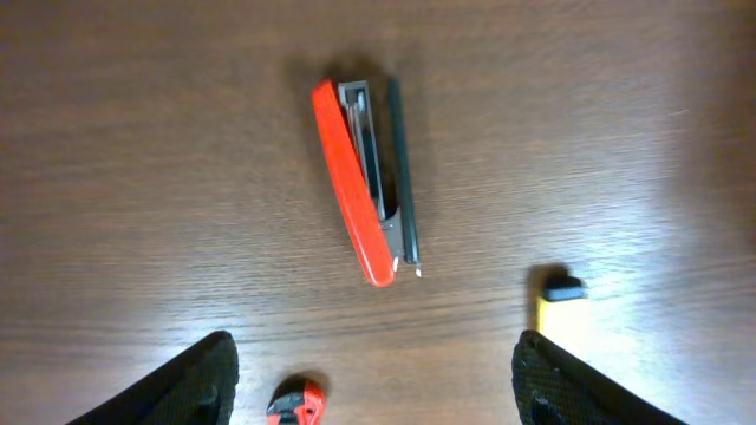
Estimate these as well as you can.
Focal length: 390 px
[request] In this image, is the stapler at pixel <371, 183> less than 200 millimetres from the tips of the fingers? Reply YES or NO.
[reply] YES
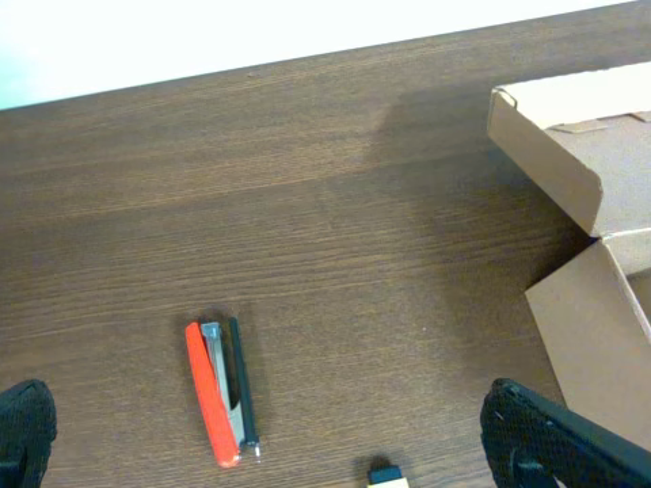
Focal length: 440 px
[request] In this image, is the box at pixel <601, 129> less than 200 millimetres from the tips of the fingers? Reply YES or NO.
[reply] NO
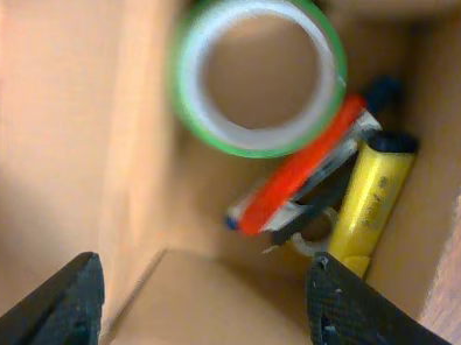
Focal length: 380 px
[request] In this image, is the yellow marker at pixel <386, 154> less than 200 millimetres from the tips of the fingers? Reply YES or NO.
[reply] YES
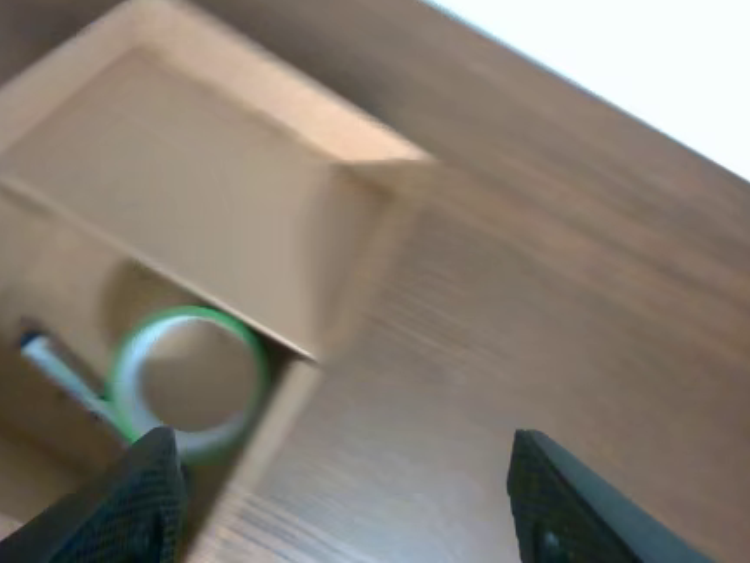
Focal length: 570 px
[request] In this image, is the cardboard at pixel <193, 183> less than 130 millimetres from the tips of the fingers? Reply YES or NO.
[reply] NO
